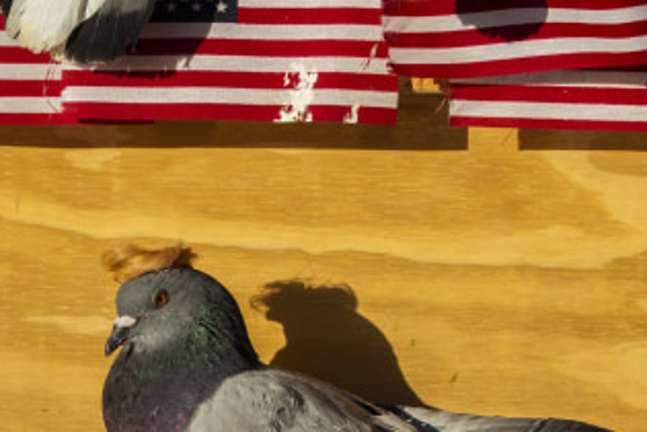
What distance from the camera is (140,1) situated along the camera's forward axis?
9.90 ft

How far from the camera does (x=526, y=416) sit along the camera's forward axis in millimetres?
3246

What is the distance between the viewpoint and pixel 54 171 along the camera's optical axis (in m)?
3.25

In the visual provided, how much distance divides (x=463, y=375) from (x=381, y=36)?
0.78 meters

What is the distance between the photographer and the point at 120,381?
2870 millimetres

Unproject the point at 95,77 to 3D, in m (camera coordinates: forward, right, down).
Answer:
(3.13, -0.50, -0.30)

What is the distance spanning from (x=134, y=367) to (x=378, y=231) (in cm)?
70

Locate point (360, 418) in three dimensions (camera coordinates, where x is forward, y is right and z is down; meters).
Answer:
(2.87, 0.07, 0.41)

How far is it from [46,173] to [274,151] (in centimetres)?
52

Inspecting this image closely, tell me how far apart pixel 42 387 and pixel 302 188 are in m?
0.75

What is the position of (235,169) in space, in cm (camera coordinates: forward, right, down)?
(326, -20, -10)

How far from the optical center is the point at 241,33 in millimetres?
3147

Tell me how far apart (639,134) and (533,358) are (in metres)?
0.55

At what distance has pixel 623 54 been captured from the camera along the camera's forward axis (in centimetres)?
311

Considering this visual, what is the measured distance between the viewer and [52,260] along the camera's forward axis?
324 cm

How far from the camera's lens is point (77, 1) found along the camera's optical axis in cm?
302

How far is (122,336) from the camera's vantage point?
9.39 feet

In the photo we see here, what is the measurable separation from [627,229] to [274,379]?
3.09 feet
